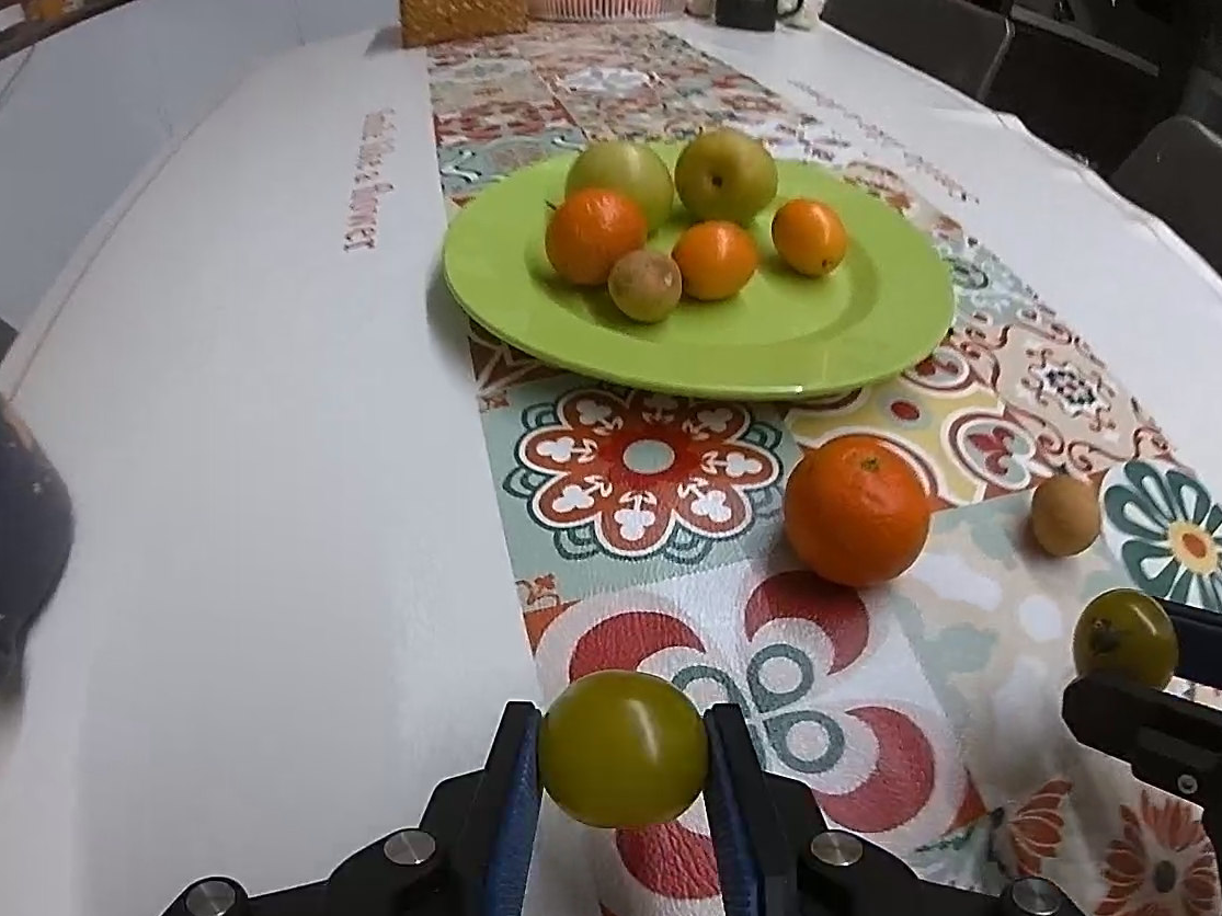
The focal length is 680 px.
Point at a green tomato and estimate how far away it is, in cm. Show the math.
Position in the image: (625, 764)
Edge pixels: (539, 750), (707, 750)
Size in pixels = 707 - 539 = 168 px
Real size ~ 2.7 cm
Distance from the camera = focal length * real size / size in pixels = 680 * 2.7 / 168 = 10.9 cm
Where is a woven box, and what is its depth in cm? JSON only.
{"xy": [460, 2], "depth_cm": 58.8}
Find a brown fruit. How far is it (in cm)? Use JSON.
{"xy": [1065, 517], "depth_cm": 17.5}
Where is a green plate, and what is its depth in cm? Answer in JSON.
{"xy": [849, 334], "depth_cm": 23.0}
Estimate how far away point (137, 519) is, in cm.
19.5
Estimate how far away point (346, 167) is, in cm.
37.0
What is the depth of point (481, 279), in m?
0.240
